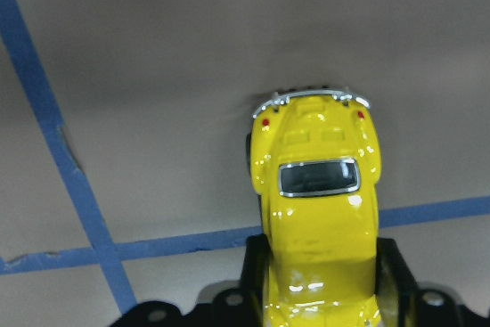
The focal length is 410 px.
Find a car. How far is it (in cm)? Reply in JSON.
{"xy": [314, 148], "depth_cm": 13.8}
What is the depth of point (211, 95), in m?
0.156
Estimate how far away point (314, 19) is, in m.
0.145
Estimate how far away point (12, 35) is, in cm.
14.4
